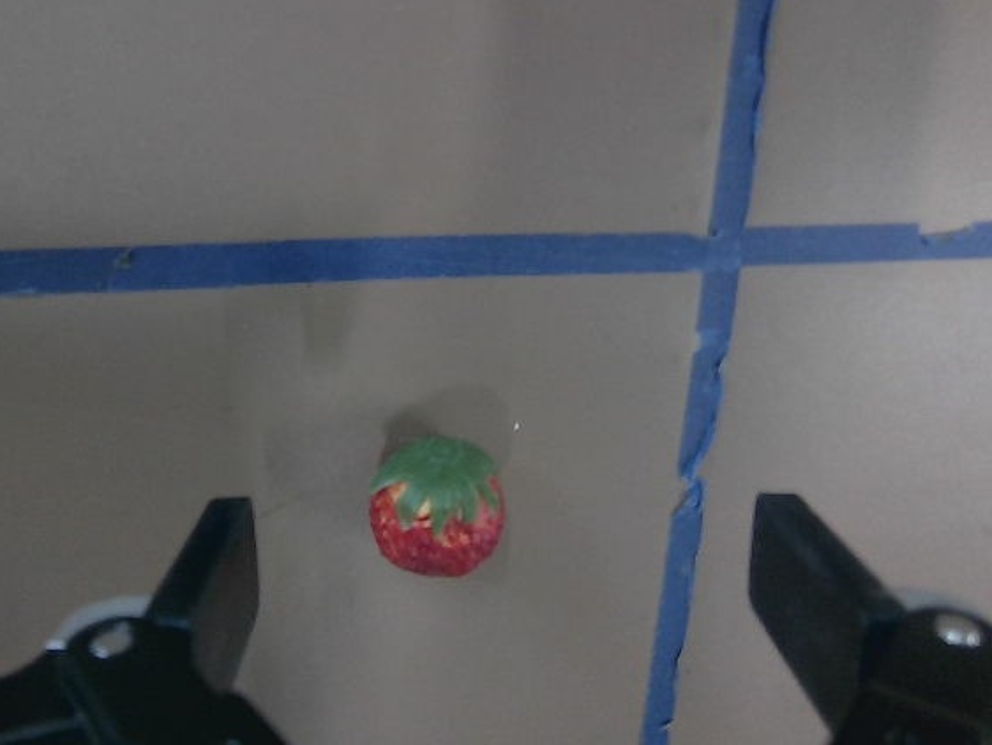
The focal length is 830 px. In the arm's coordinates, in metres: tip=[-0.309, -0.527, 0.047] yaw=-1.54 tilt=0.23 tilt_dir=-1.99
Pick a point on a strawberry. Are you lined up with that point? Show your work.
Strawberry: at (436, 507)
Spot straight below the gripper: (461, 439)
Error right in the picture ≈ -0.009 m
Error up in the picture ≈ -0.009 m
Picture right, in the arm's axes = (cos(yaw), sin(yaw)) = (cos(-1.54), sin(-1.54)) = (0.031, -1.000)
Picture up, in the arm's axes = (-sin(yaw), cos(yaw)) = (1.000, 0.031)
Move = error right × picture right + error up × picture up = -0.009 × (0.031, -1.000) + (-0.009) × (1.000, 0.031) = (-0.009, 0.009) m
Target = tip + move = (-0.309, -0.527) + (-0.009, 0.009) = (-0.318, -0.518) m
Distance to move = √((-0.009)² + 0.009²) = 0.013 m
Lined up (within 0.02 m)? 0.013 < 0.02, so yes
